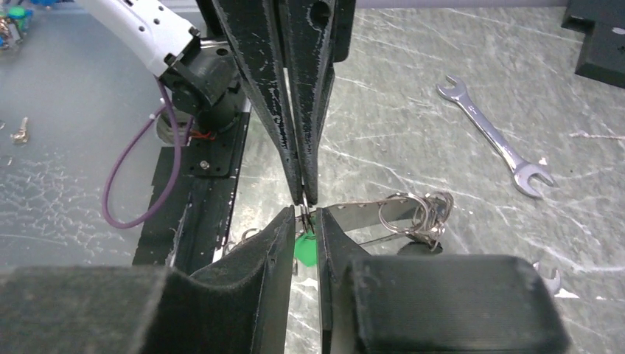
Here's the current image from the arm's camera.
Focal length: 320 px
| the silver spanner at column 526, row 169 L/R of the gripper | right |
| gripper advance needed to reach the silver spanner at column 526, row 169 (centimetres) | 20.6 |
